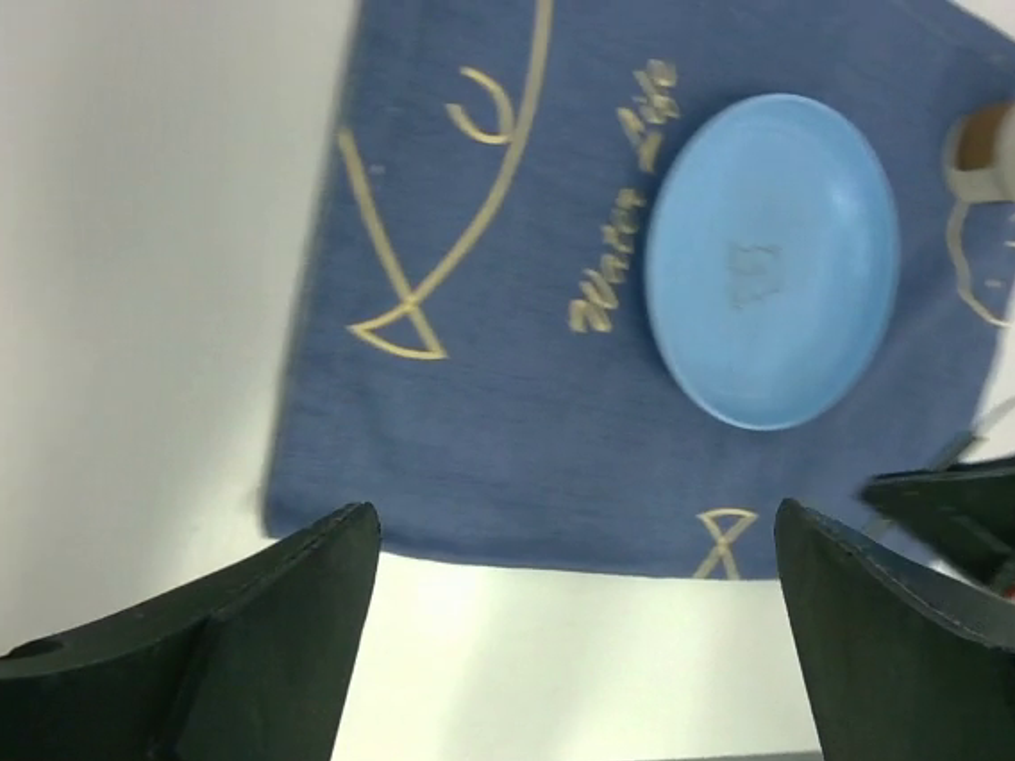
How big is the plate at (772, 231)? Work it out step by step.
Real span ≈ 19.8 cm
Edge pixels: (771, 95), (771, 429)
Span in pixels = 429 − 95 = 334 px
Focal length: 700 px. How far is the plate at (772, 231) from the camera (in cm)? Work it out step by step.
Depth = focal length × real span ÷ span in pixels = 700 × 19.8 ÷ 334 = 41.5 cm
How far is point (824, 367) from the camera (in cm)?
47.3
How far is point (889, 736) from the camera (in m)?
0.095
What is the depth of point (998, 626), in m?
0.081
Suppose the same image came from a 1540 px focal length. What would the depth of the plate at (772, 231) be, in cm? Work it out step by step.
Depth = focal length × real span ÷ span in pixels = 1540 × 19.8 ÷ 334 = 91.3 cm
